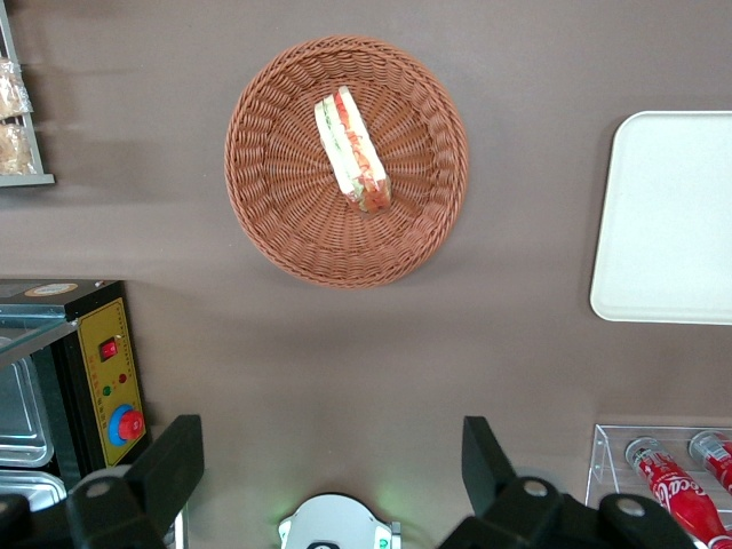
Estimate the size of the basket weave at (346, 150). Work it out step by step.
Physical span ~ 29.0 cm
Edge pixels: (346, 36), (346, 287)
Apparent span = 287 - 36 = 251 px
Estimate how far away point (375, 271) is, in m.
0.569
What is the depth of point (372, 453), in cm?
69.3
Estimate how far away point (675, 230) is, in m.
0.561
